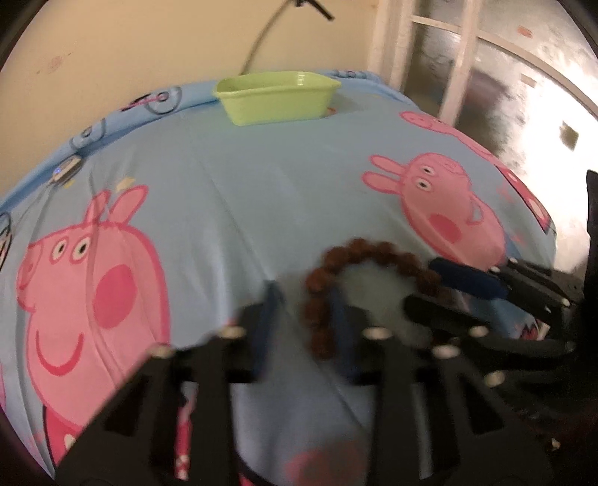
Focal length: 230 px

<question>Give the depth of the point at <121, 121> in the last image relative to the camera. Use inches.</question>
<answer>10.6 inches, roughly.</answer>
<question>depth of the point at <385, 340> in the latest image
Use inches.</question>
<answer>Maybe 2.9 inches.</answer>
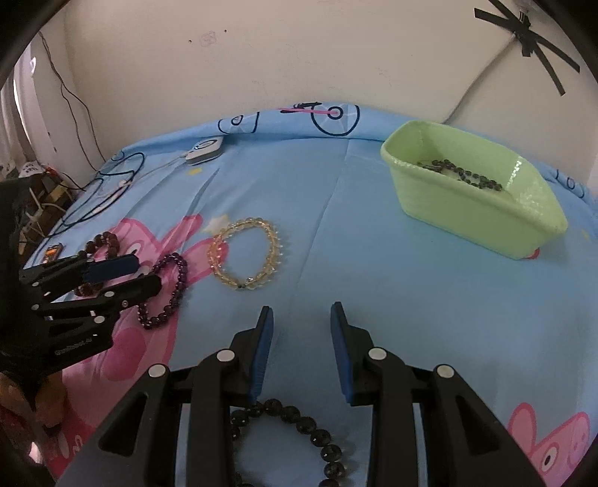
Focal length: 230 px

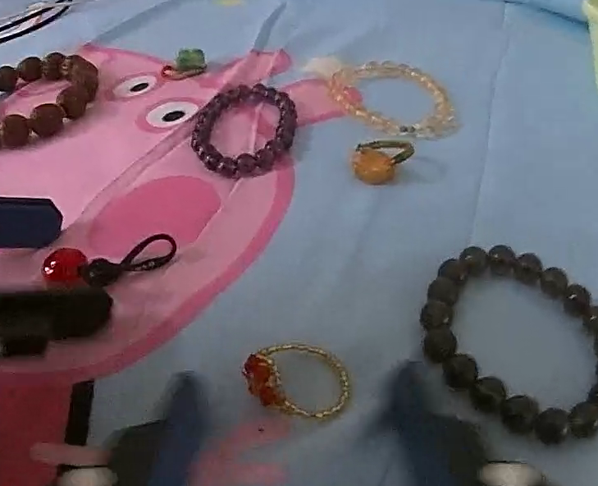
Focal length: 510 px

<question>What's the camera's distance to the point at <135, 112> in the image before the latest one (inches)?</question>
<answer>14.3 inches from the camera.</answer>
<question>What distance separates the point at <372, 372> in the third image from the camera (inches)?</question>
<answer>About 5.1 inches.</answer>
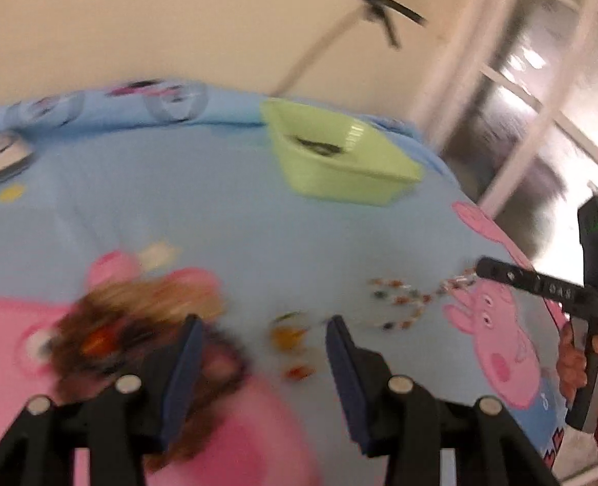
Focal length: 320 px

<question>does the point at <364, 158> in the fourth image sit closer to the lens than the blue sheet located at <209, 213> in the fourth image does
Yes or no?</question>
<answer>no</answer>
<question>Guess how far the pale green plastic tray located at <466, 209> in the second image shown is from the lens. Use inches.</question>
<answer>About 5.1 inches.</answer>
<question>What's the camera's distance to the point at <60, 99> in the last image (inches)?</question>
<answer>About 9.3 inches.</answer>
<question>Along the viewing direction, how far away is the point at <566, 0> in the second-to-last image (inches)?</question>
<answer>13.4 inches or so.</answer>
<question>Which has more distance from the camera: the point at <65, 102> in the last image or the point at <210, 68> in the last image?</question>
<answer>Probably the point at <210, 68> in the last image.</answer>
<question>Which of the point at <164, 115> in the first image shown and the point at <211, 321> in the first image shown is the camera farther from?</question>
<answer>The point at <164, 115> in the first image shown is further.</answer>
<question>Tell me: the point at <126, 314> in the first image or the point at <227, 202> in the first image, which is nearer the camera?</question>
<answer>It looks like the point at <126, 314> in the first image is nearer.</answer>
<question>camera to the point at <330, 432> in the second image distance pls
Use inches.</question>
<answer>Estimated at 3.4 inches.</answer>
